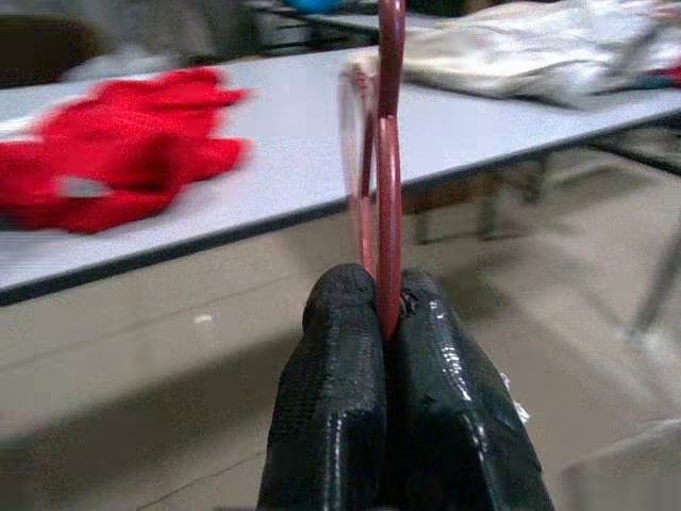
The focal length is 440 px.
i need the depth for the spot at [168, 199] 354 mm
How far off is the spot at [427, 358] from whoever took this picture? 63 mm
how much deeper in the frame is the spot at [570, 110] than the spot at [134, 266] 265 mm
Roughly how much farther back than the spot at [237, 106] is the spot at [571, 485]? 186 mm
